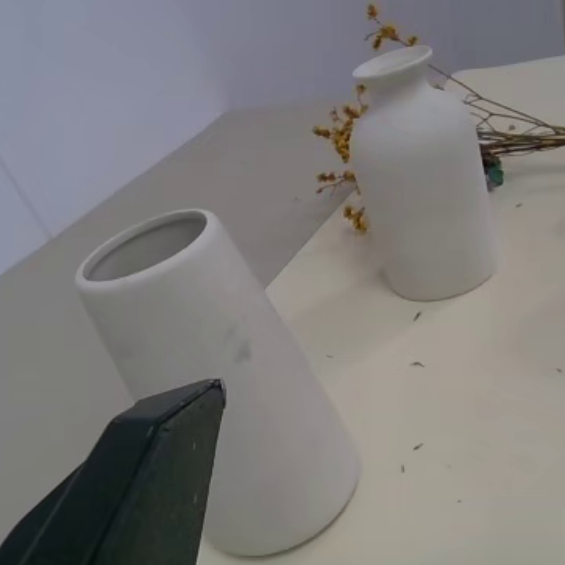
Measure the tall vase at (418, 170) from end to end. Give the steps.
Actual size ~ 14.8 cm
Endpoints: (394, 50), (444, 297)
Apparent size = sqrt((444 - 394)**2 + (297 - 50)**2) = 252 px
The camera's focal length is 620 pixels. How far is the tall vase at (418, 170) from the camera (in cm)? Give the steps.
Distance from the camera = focal length * actual size / apparent size = 620 * 14.8 / 252 = 36.4 cm
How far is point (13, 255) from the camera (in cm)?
69.4
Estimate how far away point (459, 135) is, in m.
0.344
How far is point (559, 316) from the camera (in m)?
0.345
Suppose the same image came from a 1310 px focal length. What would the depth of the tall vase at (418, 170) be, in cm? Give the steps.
Distance from the camera = focal length * actual size / apparent size = 1310 * 14.8 / 252 = 76.9 cm
